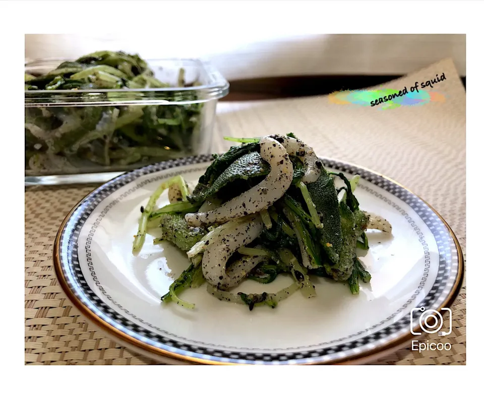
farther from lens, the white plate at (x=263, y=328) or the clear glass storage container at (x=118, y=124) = clear glass storage container
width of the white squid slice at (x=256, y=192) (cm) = 1.0
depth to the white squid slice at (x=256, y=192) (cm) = 26.2
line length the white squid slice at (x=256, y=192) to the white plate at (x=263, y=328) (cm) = 5.8
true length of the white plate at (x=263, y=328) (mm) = 169
